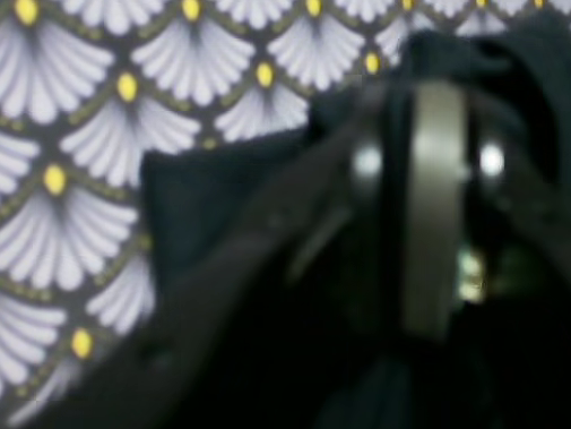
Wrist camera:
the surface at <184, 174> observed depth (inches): 6
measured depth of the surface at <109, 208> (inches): 6
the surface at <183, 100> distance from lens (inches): 7
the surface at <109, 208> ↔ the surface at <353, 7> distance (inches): 4
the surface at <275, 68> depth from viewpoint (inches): 7
